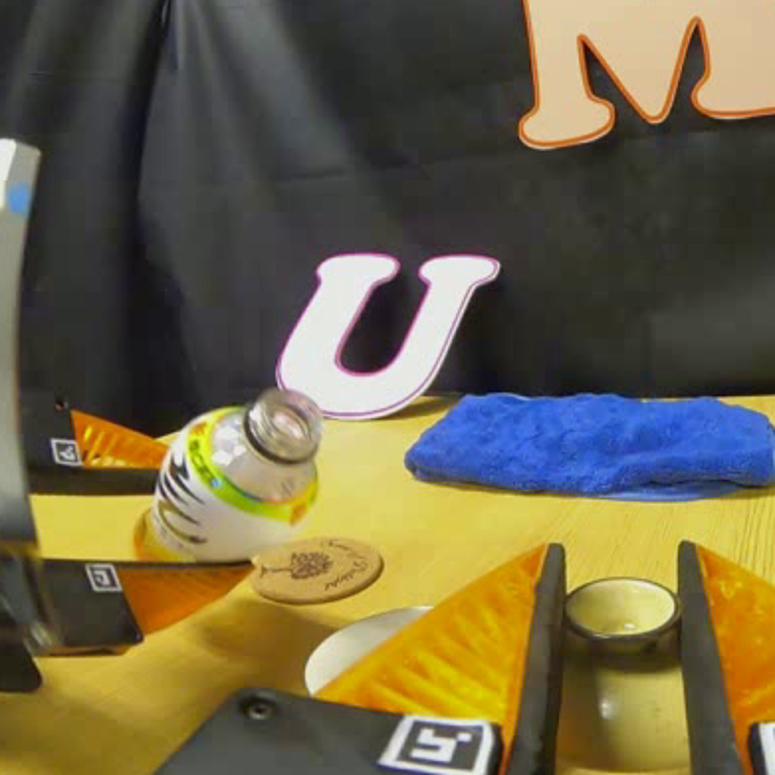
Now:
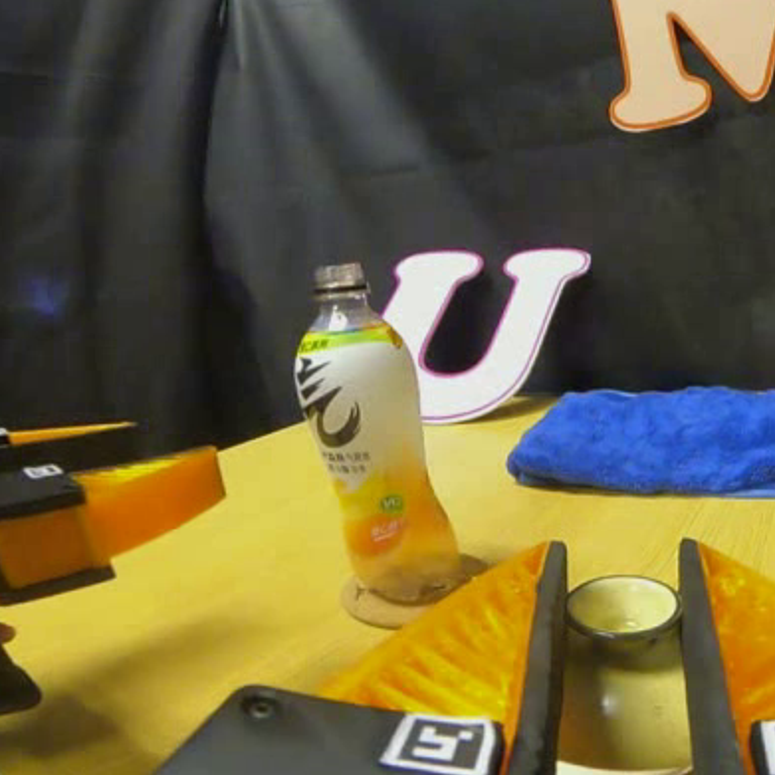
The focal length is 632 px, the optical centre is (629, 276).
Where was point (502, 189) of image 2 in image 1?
[419, 197]
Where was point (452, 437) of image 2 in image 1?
[361, 433]
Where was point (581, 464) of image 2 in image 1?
[470, 463]
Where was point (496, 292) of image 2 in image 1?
[410, 295]
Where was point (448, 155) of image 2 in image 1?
[370, 162]
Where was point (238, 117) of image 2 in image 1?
[175, 117]
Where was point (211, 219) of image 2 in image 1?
[145, 216]
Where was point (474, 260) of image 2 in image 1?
[391, 264]
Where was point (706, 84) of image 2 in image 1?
[611, 105]
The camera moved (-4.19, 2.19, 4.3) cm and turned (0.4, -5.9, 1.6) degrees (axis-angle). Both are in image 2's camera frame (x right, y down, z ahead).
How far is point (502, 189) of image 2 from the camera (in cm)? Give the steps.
Match in image 1: (419, 197)
Lens distortion: too large to triangulate
Depth by eye ≈ 86.2 cm
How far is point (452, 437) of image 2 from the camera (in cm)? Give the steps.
Match in image 1: (361, 433)
Lens distortion: too large to triangulate
Depth by eye ≈ 68.1 cm
